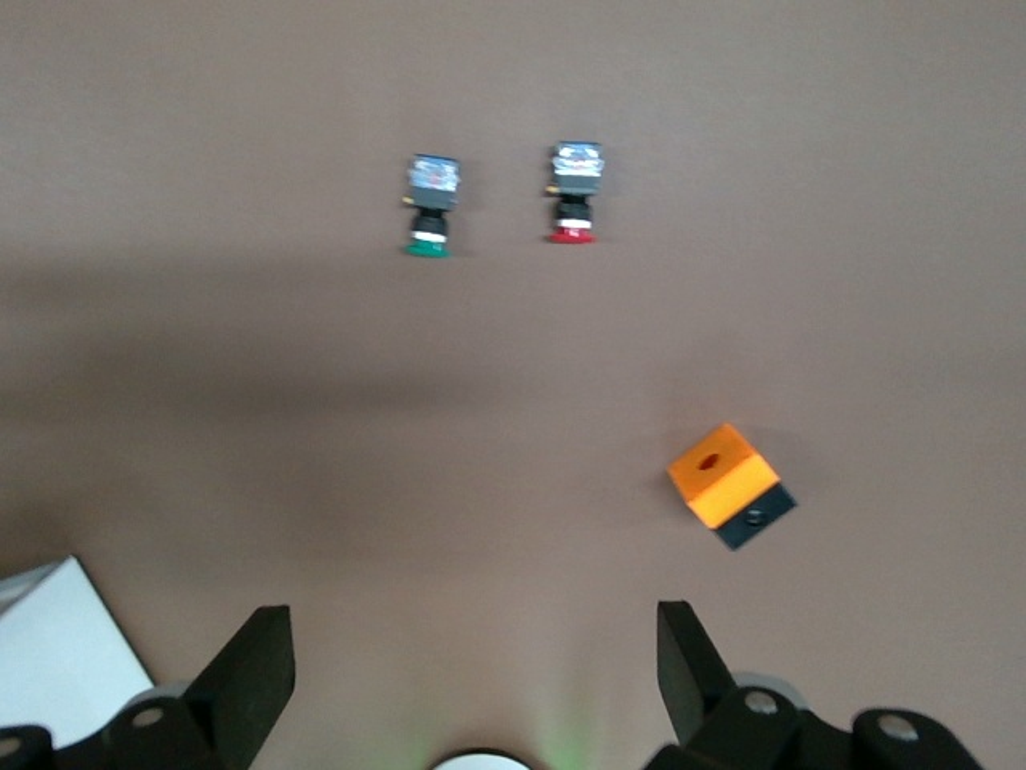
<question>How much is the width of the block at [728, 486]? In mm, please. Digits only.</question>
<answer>75</answer>
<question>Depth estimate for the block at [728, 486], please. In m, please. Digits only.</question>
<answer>0.521</answer>
